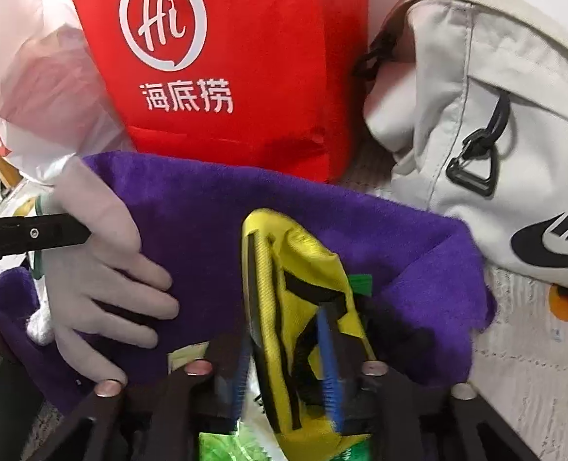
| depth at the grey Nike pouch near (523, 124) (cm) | 12 |
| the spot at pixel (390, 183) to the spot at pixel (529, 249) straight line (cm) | 13 |
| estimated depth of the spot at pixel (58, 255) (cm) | 15 |
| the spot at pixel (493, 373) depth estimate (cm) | 14 |
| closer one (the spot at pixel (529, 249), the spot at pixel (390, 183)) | spot at pixel (529, 249) |
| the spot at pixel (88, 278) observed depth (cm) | 16 |
